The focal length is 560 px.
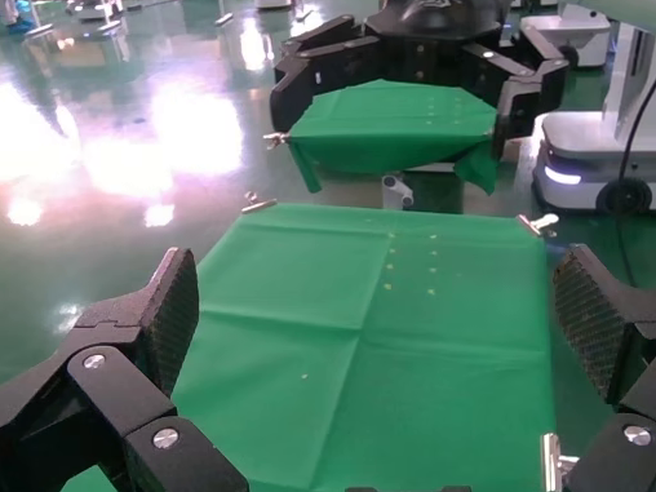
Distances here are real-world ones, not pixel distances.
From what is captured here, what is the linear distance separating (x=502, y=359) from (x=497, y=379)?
0.036m

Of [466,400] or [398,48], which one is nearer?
[398,48]

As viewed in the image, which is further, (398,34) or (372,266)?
(372,266)

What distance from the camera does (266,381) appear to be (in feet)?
2.404

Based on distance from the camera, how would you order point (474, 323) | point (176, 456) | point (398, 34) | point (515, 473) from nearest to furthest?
1. point (176, 456)
2. point (398, 34)
3. point (515, 473)
4. point (474, 323)

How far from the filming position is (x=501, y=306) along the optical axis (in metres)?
0.854

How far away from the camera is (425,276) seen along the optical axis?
3.007ft

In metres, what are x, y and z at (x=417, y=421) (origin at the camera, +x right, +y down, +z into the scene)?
(0.109, 0.212, 0.681)

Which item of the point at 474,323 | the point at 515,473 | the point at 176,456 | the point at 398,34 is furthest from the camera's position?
the point at 474,323

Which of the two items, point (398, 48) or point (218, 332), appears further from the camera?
point (218, 332)

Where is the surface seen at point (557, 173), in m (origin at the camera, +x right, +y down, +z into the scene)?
(0.633, -0.200, 1.531)

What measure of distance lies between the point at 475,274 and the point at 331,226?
27.9 cm

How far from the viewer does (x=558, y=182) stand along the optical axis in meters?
1.539

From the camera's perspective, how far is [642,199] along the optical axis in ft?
5.021

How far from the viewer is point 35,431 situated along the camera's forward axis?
0.323ft

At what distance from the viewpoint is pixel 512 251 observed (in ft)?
3.226

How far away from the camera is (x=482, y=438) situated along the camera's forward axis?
65.9 centimetres

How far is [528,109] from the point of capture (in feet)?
0.767

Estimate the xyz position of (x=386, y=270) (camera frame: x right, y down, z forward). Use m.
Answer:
(0.098, 0.040, 0.934)

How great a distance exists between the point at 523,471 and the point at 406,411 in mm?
148

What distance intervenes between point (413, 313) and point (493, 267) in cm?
18.9

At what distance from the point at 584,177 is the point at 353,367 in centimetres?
106.9

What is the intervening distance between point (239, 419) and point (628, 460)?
64.8 centimetres
